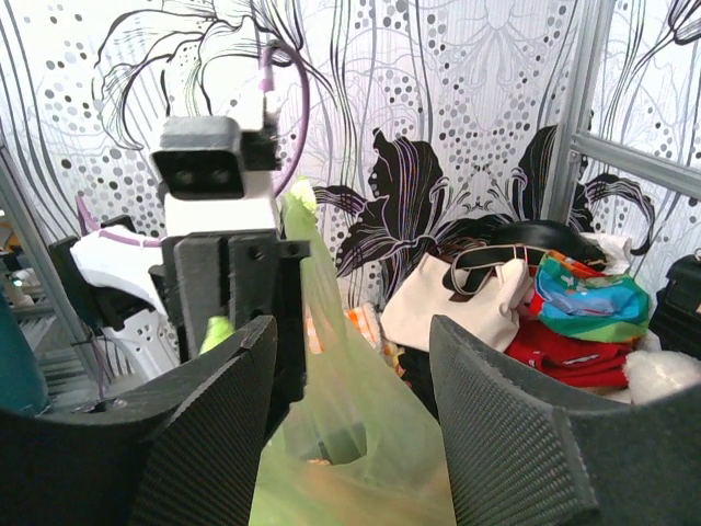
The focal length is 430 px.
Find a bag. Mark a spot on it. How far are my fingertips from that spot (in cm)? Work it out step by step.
Where the fingertips would meet: pixel (351, 321), depth ≈ 14.9 cm
Bag: pixel (527, 240), depth ≈ 82.5 cm
Forward = object depth − fingertip depth = 82.5 − 14.9 = 67.6 cm
Right of the fingertips ≈ 34.1 cm
Down from the fingertips ≈ -7.4 cm
Straight-line distance = √(forward² + right² + down²) = √(67.6² + 34.1² + (-7.4)²) = 76.1 cm
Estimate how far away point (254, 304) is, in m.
0.21
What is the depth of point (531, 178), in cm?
92.7
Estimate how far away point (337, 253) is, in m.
0.92
